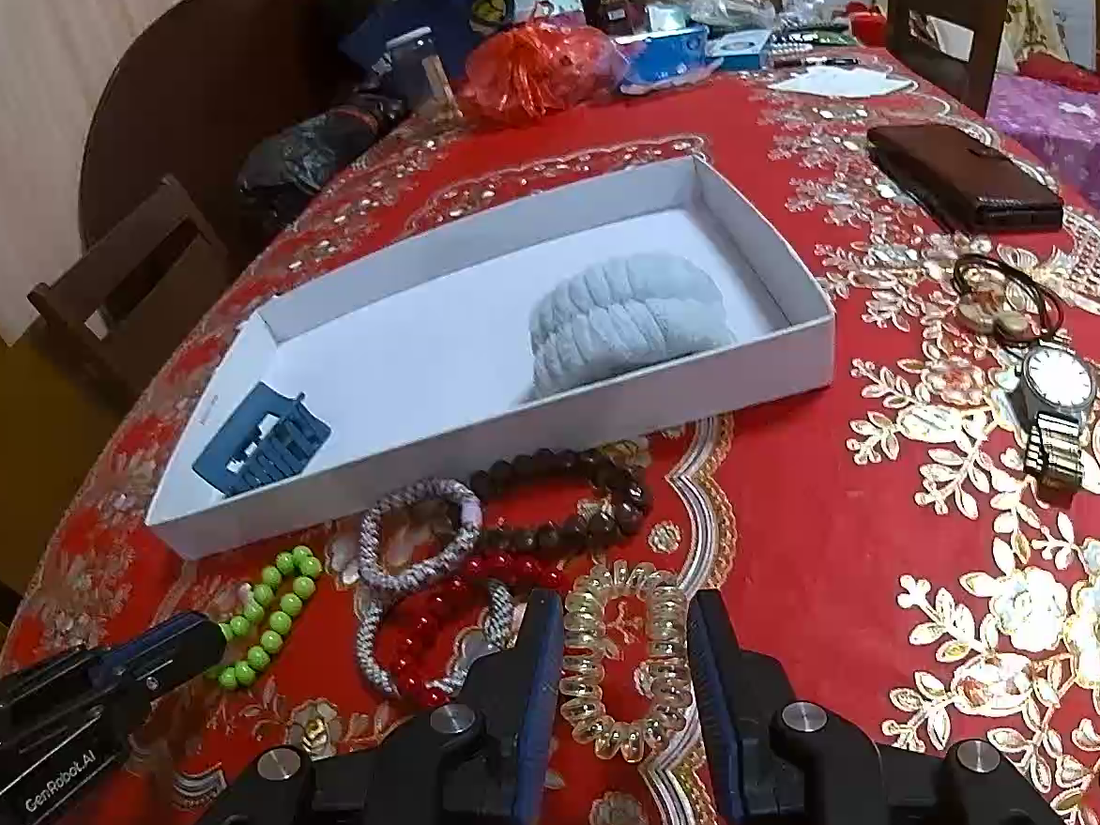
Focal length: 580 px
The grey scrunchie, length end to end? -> ~7.6 cm.
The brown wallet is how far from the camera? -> ~27.9 cm.
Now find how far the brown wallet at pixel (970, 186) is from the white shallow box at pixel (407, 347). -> ~35.8 cm.
